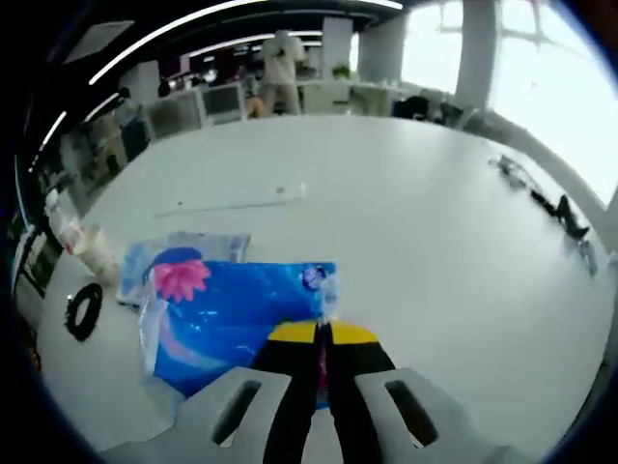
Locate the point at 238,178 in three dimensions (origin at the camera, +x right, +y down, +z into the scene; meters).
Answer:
(-0.160, -0.104, 0.376)

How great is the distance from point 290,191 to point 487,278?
337 mm

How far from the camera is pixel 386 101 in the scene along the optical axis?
2.46 m

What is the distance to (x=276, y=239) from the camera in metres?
0.26

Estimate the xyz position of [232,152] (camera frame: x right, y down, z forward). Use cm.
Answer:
(-22.6, -20.6, 47.5)

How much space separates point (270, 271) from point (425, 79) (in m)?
3.77

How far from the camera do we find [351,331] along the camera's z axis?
0.301 feet

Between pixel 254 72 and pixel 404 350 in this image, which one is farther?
pixel 254 72

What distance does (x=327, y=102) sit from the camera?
2.51 meters

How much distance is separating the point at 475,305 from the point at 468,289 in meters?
0.03

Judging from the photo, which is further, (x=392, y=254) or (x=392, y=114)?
(x=392, y=114)

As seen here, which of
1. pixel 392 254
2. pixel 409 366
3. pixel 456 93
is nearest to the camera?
pixel 409 366

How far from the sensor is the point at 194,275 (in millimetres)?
95

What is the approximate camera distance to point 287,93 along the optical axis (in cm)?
197.0

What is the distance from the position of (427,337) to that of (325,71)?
18.169 feet

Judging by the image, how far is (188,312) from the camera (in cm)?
8.2

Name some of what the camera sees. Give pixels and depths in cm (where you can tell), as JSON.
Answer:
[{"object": "ring", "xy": [83, 310]}, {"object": "long pale strip", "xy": [237, 201], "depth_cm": 32.0}]

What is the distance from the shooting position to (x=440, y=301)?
0.19m
